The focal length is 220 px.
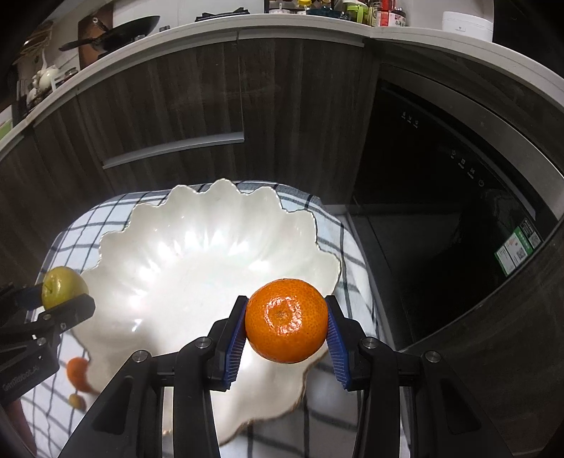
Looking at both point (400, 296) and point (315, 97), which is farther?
point (315, 97)

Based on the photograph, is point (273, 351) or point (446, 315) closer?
point (273, 351)

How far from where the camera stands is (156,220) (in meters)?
0.259

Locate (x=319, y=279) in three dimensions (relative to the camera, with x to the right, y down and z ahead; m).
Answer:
(0.034, 0.045, 0.191)

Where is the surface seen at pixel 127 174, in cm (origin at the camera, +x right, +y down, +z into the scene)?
(-60.1, -22.1, 68.2)

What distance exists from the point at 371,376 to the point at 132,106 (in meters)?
0.816

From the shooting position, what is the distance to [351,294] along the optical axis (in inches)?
8.99

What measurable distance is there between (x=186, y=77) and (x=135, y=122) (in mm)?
237

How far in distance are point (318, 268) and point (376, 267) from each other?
1.821ft

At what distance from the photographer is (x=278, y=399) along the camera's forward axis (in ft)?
0.400

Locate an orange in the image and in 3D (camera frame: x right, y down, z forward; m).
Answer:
(285,321), at (0.002, 0.040, 0.090)

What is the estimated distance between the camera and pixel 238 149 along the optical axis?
2.283 ft

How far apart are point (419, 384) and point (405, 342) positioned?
57.7 cm

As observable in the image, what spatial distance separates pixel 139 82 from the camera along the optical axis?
0.449 metres

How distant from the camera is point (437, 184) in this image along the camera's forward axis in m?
0.355

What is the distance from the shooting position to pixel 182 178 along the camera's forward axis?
2.445 feet

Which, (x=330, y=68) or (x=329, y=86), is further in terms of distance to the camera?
(x=329, y=86)

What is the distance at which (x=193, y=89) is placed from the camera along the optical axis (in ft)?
1.699
